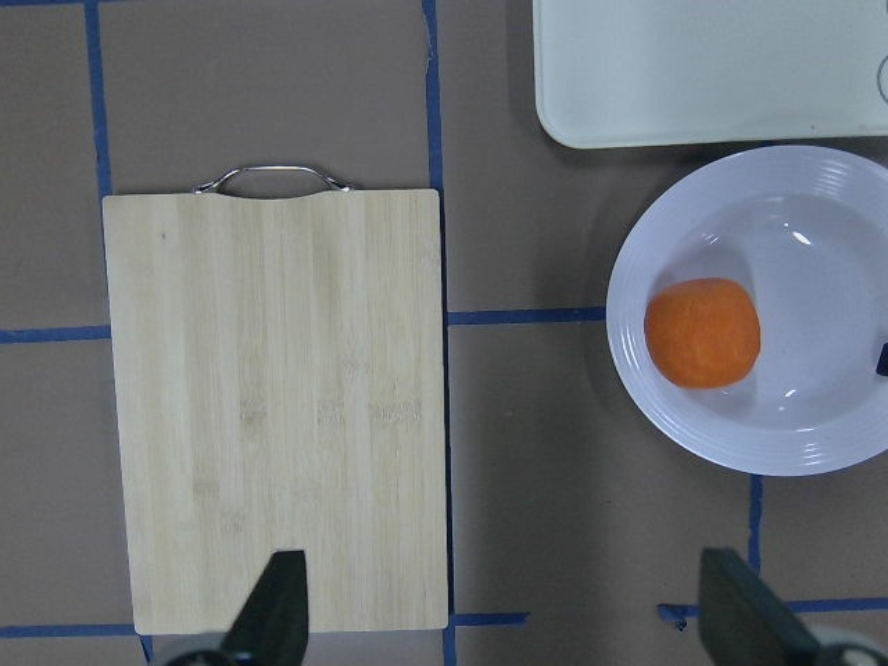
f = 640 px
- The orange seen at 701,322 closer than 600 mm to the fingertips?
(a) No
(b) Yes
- (b) Yes
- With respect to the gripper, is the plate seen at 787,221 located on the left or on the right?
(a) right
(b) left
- (a) right
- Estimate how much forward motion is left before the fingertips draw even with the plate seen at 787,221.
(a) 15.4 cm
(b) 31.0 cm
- (b) 31.0 cm
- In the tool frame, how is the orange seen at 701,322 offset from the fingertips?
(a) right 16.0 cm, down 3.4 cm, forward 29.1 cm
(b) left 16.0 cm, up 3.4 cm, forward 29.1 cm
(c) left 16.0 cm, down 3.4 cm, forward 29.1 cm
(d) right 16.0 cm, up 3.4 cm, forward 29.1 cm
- (d) right 16.0 cm, up 3.4 cm, forward 29.1 cm
